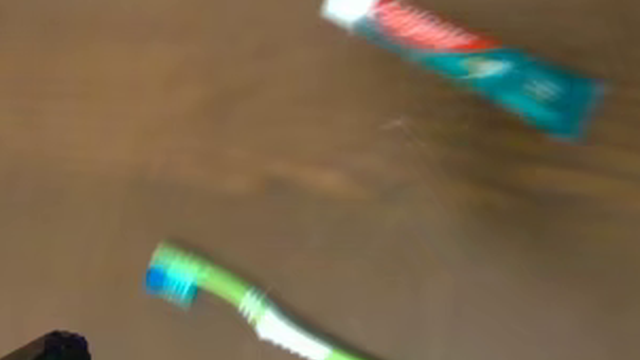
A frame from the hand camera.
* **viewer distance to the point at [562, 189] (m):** 0.32
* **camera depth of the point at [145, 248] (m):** 0.38
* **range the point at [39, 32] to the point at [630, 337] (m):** 0.38
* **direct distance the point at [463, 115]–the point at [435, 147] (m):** 0.02
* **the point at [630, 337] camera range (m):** 0.30
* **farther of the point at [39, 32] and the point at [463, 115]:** point at [39, 32]
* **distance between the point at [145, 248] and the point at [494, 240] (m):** 0.18
